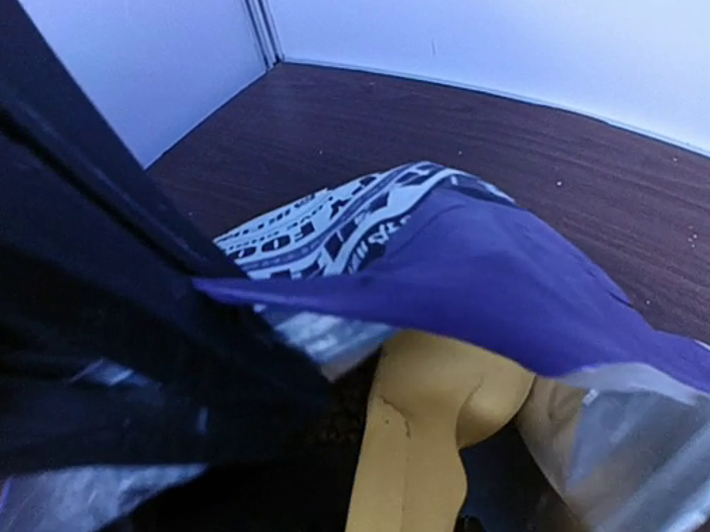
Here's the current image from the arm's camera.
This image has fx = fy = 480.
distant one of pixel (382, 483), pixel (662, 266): pixel (662, 266)
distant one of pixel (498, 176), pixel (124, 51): pixel (124, 51)
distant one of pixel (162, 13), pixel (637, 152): pixel (162, 13)
